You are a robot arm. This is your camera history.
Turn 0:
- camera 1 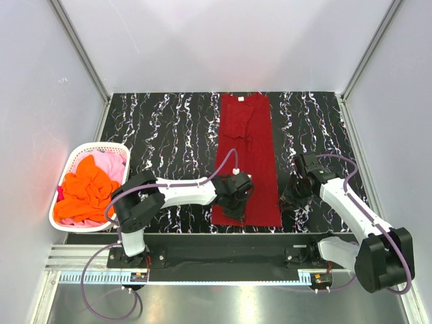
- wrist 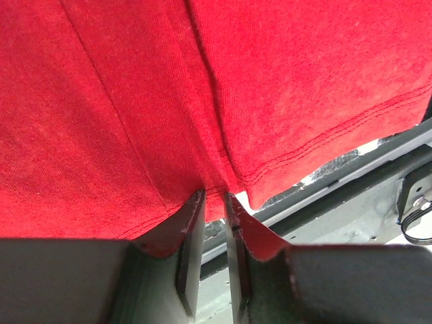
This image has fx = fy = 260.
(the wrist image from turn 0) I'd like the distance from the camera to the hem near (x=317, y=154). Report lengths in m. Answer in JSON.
{"answer_m": 0.153}
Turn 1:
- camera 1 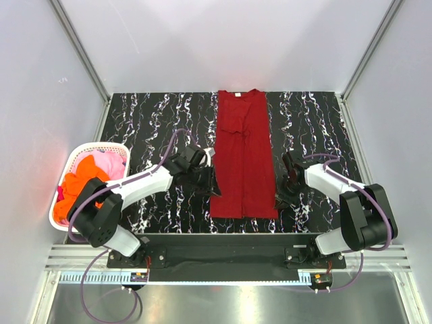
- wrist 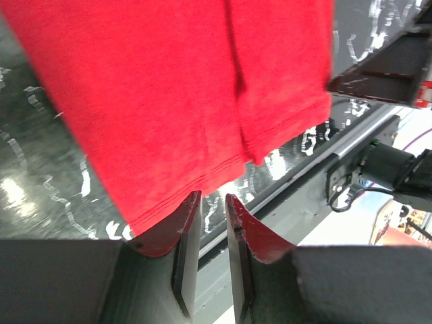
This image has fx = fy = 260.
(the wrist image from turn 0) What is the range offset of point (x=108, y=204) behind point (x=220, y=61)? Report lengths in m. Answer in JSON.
{"answer_m": 0.023}
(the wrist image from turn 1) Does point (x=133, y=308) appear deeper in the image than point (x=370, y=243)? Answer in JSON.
{"answer": false}
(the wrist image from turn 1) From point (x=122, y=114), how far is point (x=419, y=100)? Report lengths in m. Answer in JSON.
{"answer_m": 0.228}
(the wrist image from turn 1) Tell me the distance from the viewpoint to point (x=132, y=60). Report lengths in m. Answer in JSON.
{"answer_m": 0.159}
